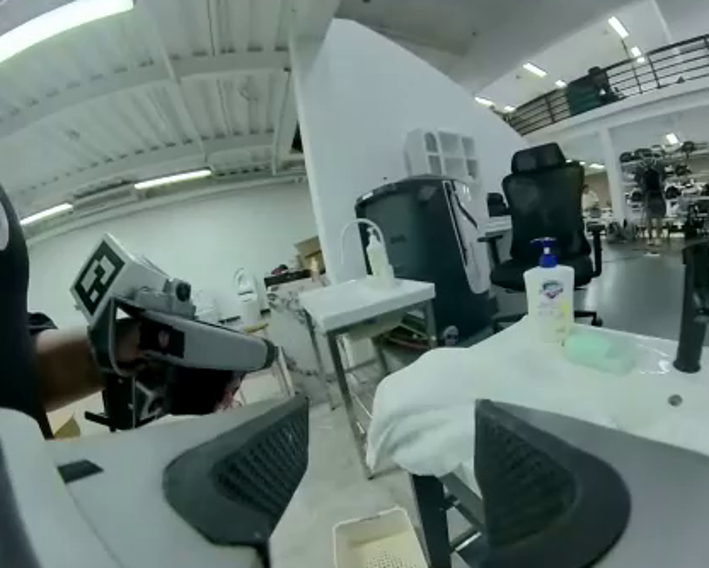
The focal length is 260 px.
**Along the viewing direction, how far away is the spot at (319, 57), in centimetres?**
Looks like 158.1 cm.

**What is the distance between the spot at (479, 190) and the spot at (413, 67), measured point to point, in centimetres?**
~193.8 cm

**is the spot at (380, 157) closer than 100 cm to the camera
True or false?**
false

